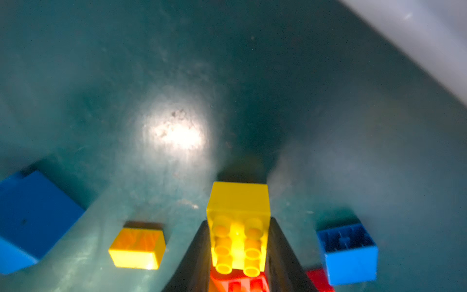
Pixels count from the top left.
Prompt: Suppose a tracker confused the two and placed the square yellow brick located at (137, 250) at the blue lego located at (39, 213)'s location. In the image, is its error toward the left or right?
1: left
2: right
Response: 1

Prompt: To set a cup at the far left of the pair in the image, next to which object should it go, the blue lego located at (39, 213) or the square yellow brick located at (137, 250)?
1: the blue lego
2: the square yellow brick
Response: 1

